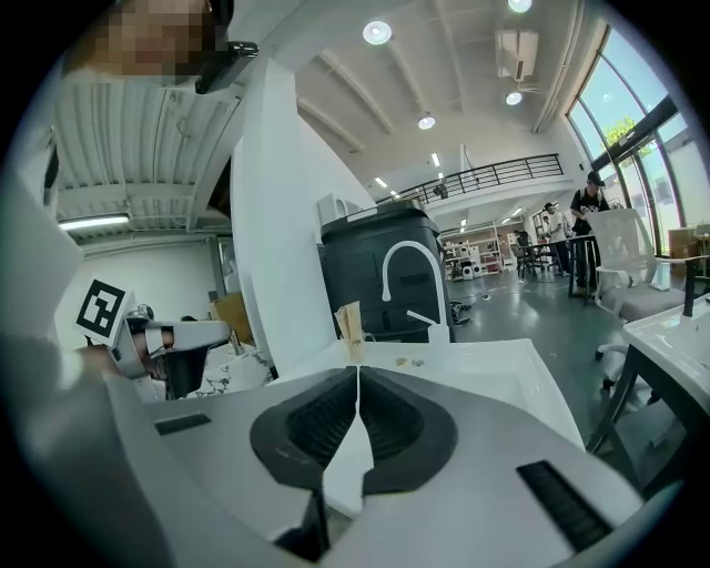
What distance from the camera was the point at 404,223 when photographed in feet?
2.186

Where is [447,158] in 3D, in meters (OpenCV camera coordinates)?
(2.836, -4.064, 4.187)

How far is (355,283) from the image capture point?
75.8cm

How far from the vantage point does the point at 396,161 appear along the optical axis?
4866 mm

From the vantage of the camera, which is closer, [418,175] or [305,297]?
[305,297]

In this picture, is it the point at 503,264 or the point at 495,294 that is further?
the point at 503,264

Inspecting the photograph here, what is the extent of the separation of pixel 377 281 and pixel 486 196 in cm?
551.4

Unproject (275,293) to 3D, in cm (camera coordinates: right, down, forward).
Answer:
(-31.5, 2.8, 60.3)

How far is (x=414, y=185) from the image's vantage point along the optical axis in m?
5.058

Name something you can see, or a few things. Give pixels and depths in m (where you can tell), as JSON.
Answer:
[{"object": "faucet", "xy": [445, 303]}, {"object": "dark cabinet", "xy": [372, 277], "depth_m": 0.727}, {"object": "cup", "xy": [353, 348], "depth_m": 0.531}]

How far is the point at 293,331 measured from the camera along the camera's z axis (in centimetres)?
61.0

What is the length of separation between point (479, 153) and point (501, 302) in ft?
15.977

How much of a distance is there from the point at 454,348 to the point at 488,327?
1664mm

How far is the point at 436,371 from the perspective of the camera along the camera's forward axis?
0.401m

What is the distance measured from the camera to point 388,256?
519 millimetres

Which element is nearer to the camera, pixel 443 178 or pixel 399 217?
pixel 399 217

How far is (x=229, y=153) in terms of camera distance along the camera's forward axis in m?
1.258

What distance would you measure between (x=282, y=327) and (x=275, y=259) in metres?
0.272
